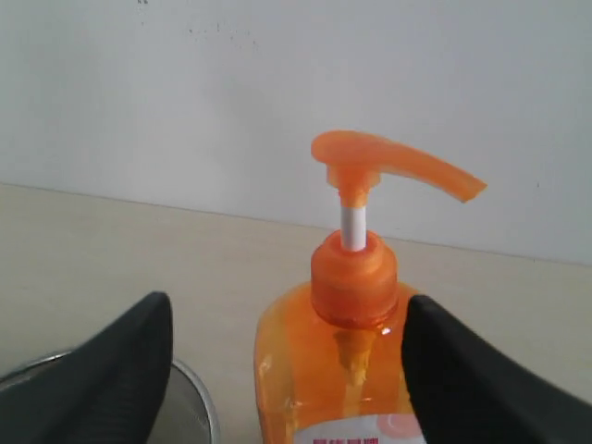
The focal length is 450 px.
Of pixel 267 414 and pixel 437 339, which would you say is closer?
pixel 437 339

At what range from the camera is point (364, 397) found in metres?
0.186

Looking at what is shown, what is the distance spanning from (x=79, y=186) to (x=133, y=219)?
0.542 feet

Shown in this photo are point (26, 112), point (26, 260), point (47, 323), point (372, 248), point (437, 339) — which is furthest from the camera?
point (26, 112)

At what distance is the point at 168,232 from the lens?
715 mm

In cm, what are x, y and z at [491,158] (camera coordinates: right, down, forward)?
(23.3, -5.3, 54.4)

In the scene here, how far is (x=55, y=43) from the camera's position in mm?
692

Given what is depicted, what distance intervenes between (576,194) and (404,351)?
0.512 meters

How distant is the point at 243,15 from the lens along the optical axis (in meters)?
0.564

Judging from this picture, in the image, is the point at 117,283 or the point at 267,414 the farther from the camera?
the point at 117,283

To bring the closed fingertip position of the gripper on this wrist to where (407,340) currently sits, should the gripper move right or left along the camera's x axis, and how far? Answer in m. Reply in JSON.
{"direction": "right", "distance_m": 0.029}

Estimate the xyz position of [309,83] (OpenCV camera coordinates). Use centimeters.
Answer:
(1.9, -15.2, 58.0)

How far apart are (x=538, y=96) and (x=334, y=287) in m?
0.418

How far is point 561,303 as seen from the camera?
519mm

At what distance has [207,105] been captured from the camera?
65.5 cm

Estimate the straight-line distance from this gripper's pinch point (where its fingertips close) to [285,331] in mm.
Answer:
96

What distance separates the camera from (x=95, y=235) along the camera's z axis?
0.721m

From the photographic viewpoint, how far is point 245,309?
542 mm

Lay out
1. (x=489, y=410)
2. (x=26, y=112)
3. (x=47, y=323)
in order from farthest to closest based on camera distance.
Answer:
(x=26, y=112) > (x=47, y=323) > (x=489, y=410)

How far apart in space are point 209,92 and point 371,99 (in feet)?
0.758

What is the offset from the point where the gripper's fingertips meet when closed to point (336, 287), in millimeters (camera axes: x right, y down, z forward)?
(17, 2, 65)

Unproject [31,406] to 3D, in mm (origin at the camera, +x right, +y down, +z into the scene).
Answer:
(-38, 30, 67)

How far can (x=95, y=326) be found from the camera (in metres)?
0.530

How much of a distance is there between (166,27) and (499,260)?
1.761ft

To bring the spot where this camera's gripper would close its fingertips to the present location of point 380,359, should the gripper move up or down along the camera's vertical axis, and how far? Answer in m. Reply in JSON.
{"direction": "down", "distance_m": 0.032}

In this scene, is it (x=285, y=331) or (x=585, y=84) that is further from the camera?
(x=585, y=84)
